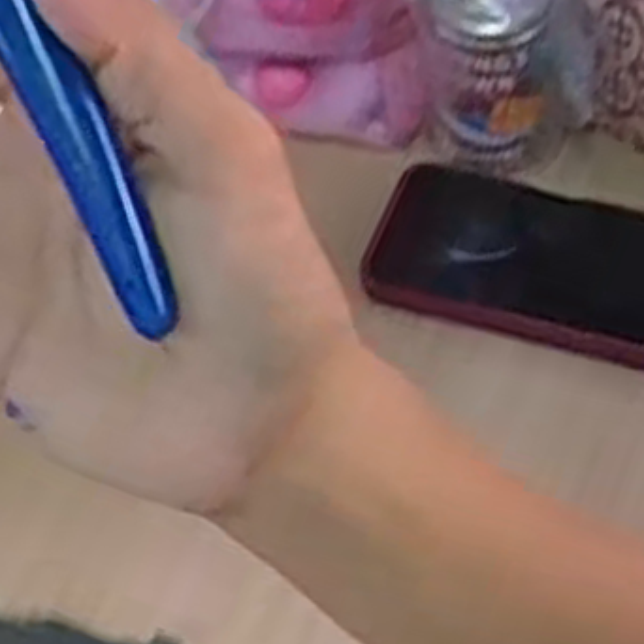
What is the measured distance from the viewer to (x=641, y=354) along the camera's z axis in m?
0.566

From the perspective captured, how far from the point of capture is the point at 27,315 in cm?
28.3

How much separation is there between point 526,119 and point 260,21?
0.428 feet

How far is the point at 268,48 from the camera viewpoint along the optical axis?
61.7 centimetres

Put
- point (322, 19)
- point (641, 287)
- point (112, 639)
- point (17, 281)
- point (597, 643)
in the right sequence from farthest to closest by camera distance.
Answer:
point (641, 287)
point (322, 19)
point (112, 639)
point (597, 643)
point (17, 281)

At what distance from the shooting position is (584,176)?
64.6 centimetres

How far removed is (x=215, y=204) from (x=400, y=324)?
334mm

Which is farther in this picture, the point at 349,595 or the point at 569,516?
the point at 569,516

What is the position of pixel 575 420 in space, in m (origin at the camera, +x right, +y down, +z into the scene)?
(0.110, 0.043, 0.571)

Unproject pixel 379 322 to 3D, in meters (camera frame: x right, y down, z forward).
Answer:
(0.025, 0.000, 0.578)

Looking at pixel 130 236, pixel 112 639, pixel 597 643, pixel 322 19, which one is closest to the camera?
pixel 130 236

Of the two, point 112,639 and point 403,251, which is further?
point 403,251

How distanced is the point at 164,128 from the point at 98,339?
50 mm

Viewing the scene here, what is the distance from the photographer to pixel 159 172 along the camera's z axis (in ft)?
0.840

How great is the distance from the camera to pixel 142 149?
0.843ft

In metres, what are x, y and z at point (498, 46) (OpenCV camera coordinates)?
(0.078, -0.123, 0.593)

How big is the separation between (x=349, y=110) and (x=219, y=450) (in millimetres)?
393

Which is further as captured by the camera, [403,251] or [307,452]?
[403,251]

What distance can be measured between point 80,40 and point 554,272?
484 mm

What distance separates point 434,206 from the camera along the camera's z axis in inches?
26.31

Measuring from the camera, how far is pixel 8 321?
0.931 feet

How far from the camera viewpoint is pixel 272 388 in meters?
0.266

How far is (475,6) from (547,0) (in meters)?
0.032
